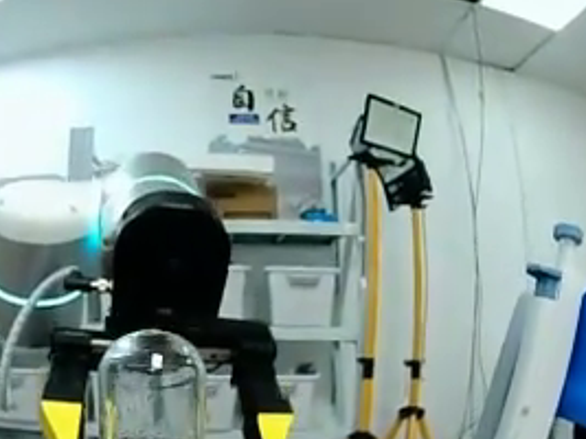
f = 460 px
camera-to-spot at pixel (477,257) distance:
247 centimeters
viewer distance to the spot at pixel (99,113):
239 centimeters
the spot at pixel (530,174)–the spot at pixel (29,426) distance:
311 centimeters
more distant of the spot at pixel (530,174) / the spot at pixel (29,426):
the spot at pixel (530,174)
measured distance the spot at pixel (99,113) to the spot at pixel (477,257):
222 centimeters
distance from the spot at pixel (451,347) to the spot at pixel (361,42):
181 centimeters
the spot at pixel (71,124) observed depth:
235 centimeters
